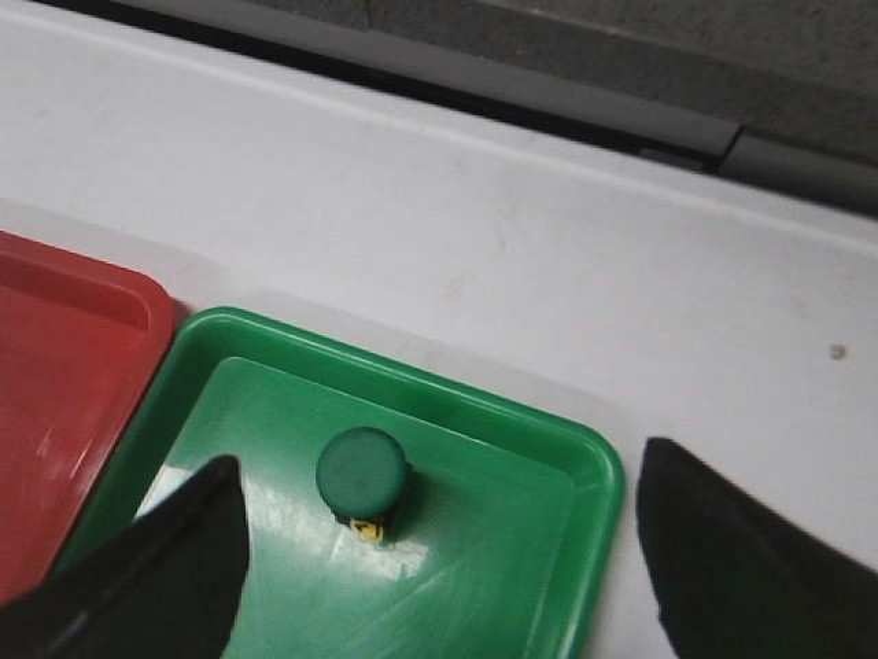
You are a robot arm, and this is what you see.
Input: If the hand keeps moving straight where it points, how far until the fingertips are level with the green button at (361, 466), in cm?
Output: 14.5 cm.
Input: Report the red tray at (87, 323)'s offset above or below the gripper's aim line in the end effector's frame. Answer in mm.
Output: Down by 74 mm.
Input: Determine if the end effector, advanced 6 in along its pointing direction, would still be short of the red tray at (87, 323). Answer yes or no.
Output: Yes.
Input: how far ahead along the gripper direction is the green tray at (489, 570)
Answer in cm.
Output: 17.5 cm.
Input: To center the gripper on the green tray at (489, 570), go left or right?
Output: Right.
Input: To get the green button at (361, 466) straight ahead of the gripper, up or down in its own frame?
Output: Down.
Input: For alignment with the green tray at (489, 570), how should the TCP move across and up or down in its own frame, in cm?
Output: Right by 2.3 cm; down by 16.9 cm.
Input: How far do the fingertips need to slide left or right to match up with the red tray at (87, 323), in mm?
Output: Left by 207 mm.
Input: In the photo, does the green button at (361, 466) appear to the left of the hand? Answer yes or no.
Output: Yes.
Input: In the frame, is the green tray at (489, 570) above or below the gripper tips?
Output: Below.
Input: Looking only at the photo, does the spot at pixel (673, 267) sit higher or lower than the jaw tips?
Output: Higher.
